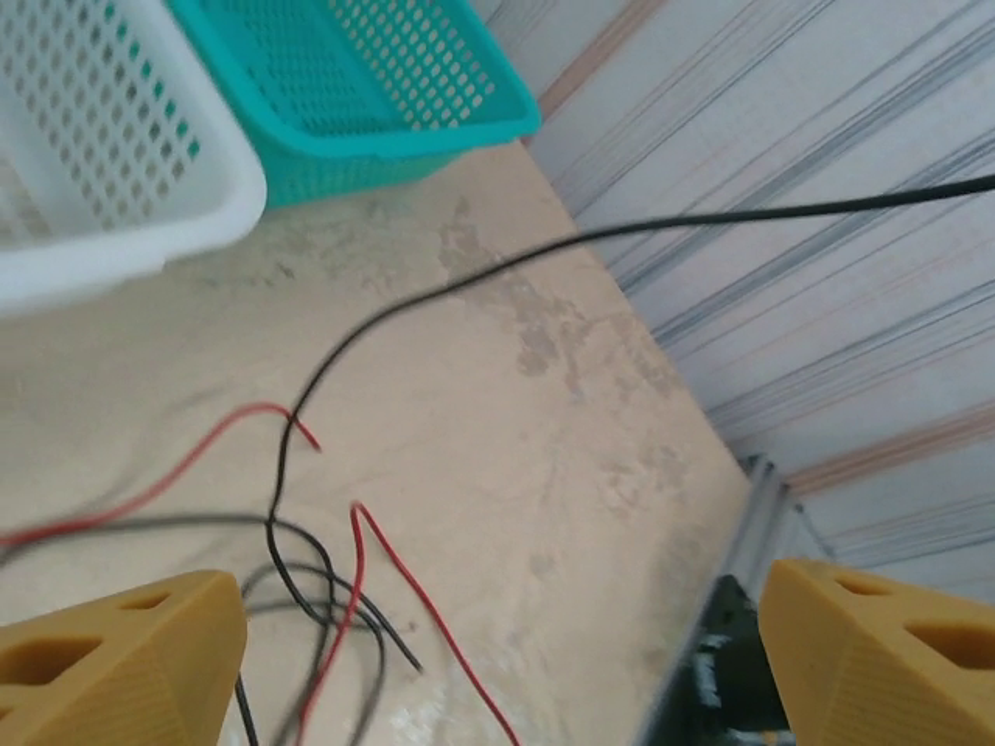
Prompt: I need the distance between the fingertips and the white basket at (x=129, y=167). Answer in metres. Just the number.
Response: 0.281

